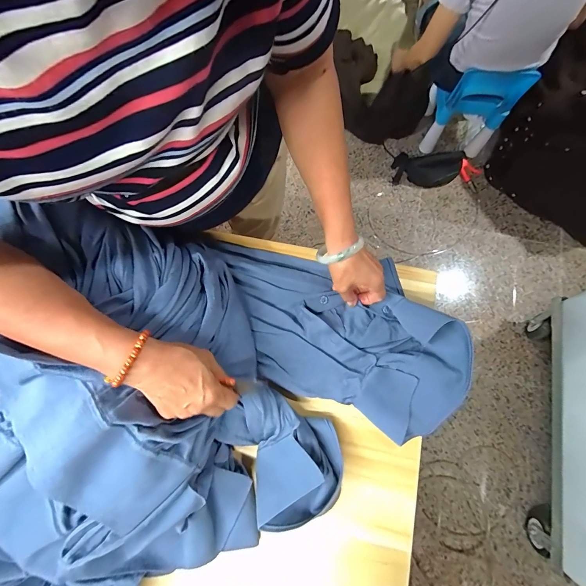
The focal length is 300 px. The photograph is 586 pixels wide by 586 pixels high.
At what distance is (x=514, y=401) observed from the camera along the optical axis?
1.123 m

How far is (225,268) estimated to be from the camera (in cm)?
46.4

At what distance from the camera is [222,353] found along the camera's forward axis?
39.8cm

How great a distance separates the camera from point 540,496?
102.9 centimetres

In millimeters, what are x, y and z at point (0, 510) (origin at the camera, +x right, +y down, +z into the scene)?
(-318, 236, 328)

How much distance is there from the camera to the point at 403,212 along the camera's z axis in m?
1.295

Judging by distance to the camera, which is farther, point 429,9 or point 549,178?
point 429,9

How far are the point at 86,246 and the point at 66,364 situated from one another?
147 mm

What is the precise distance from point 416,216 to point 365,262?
101.6cm

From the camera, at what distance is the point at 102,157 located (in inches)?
9.30

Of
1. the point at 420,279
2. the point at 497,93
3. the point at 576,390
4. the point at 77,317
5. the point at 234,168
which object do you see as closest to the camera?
the point at 77,317

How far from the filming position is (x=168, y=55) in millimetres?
201

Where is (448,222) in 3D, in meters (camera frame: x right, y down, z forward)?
(0.659, -0.300, 1.281)

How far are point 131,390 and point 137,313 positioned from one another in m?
0.089

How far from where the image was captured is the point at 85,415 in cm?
31.1

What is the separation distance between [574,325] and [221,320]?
51.23 inches

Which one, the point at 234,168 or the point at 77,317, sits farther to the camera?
the point at 234,168

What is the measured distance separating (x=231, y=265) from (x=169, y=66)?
296mm

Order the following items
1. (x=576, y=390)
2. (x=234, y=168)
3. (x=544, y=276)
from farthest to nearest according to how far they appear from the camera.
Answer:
(x=544, y=276)
(x=576, y=390)
(x=234, y=168)

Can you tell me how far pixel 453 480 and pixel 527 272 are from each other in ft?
2.820

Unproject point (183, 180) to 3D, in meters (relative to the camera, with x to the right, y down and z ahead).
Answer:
(-0.127, -0.131, 0.351)

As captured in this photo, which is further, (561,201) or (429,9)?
(429,9)

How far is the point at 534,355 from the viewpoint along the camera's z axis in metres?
1.155
